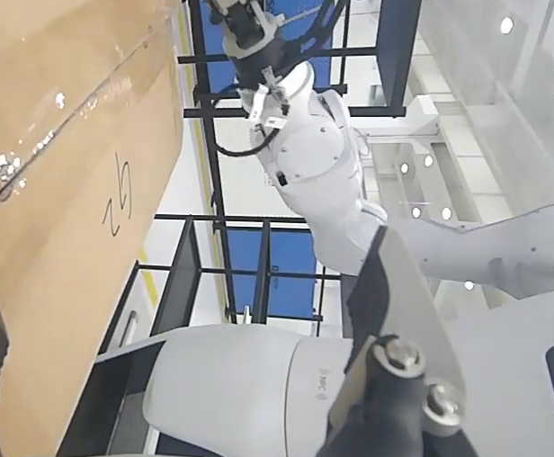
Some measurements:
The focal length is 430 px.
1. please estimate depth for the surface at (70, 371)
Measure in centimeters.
It's 19.9cm away.
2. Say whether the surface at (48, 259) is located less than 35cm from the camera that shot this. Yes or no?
yes
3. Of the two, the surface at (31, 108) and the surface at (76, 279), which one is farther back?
The surface at (76, 279) is the farther one.
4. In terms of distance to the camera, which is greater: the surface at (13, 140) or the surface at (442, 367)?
Looks like the surface at (13, 140).
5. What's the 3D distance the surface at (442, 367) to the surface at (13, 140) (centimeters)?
Roughly 15.6cm in a straight line.
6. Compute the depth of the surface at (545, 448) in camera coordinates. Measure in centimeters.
I'd estimate 41.5cm.
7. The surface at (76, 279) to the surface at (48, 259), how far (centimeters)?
Somewhere around 3.3cm.
